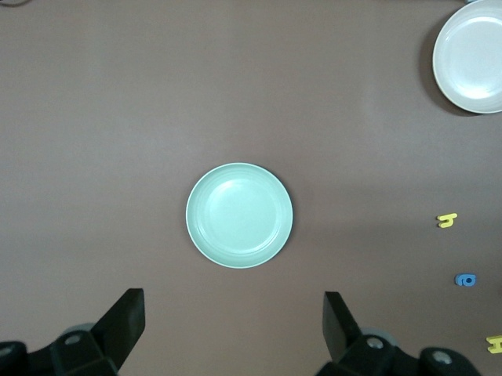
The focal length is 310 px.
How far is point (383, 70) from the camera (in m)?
0.57
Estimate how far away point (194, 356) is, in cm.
62.0
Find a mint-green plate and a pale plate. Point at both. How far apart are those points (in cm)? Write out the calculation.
Mint-green plate: at (239, 207), depth ≈ 58.8 cm
Pale plate: at (467, 48), depth ≈ 55.2 cm
Offset across the image ≈ 51.1 cm
Depth offset = 58.8 - 55.2 = 3.6 cm
Total distance = √(offset across the image² + depth offset²) = √(51.1² + 3.6²) = 51.2 cm
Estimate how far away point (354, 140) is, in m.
0.58
